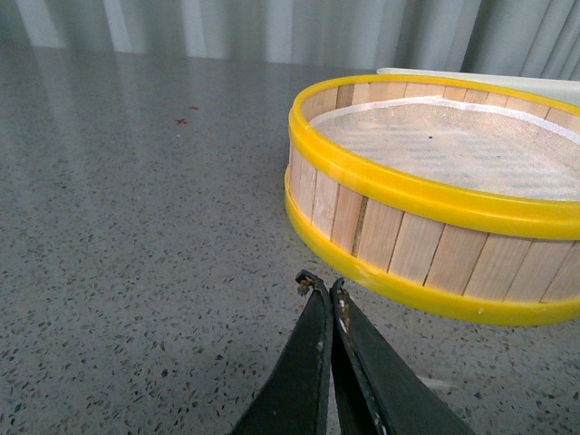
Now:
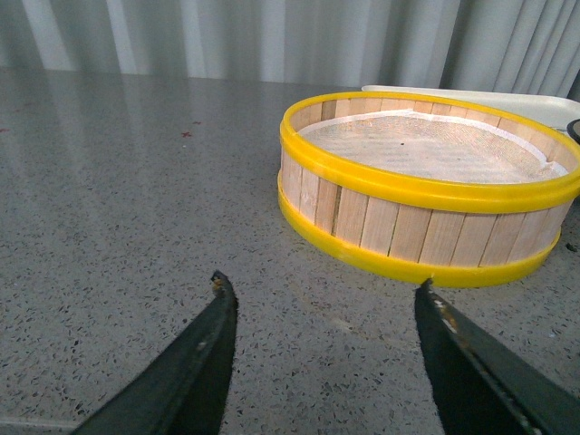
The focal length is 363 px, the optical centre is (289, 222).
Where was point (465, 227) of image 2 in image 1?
[530, 256]
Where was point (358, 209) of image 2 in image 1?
[389, 227]
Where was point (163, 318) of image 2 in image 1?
[137, 369]
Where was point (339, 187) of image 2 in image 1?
[364, 198]
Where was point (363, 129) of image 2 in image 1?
[384, 118]
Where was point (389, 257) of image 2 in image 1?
[425, 287]
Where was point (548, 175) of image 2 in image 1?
out of view
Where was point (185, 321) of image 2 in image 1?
[165, 373]
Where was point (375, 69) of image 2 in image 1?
[391, 49]
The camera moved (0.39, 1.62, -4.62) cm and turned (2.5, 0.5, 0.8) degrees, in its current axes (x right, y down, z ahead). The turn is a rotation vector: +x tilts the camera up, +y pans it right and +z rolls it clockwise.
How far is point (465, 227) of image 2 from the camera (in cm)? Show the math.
Match in image 1: (530, 256)
Lens distortion: small
Without the rotation = (530, 256) rotated by (-2.5, -0.5, -0.8) degrees = (527, 268)
Parallax in x = 527 - 465 = 62 px
Pixels from centre = 527 - 289 = 238 px
Depth = (focal length · move right - pixels from centre · move ahead) / parallax = (363 · 0.39 - 238 · (-4.62)) / 62 = (141.57 - (-1099.56)) / 62 = 1241.13 / 62 = 20.0 cm
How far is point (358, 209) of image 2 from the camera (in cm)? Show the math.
Match in image 1: (389, 227)
Lens distortion: small
Without the rotation = (389, 227) rotated by (-2.5, -0.5, -0.8) degrees = (386, 241)
Parallax in y = 241 - 209 = 32 px
Pixels from centre = 241 - 222 = 19 px
Depth = (focal length · move down - pixels from centre · move ahead) / parallax = (363 · 1.62 - 19 · (-4.62)) / 32 = (588.06 - (-87.78)) / 32 = 675.84 / 32 = 21.1 cm
